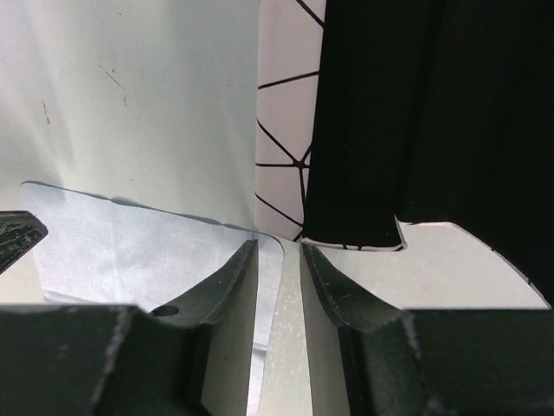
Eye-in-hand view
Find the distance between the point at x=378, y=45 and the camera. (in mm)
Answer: ~111 millimetres
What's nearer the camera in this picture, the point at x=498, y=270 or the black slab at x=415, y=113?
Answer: the black slab at x=415, y=113
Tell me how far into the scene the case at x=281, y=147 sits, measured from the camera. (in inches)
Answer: ~4.0 inches
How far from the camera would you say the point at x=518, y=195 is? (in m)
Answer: ~0.113 metres
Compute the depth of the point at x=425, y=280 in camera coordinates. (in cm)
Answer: ~14.8 centimetres
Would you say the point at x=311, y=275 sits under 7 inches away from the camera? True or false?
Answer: true
